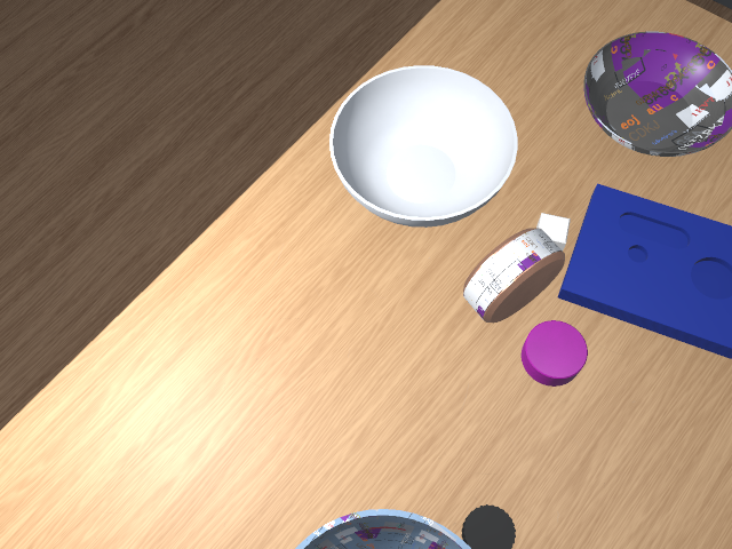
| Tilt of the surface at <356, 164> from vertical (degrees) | 43 |
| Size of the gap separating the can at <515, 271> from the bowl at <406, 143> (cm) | 4.5 |
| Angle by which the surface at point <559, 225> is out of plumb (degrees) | 90 |
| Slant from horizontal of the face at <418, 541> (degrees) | 70 |
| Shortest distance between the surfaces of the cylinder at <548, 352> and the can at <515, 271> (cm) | 2.3 |
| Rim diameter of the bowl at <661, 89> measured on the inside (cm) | 14.0 |
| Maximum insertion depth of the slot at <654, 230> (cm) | 0.5 |
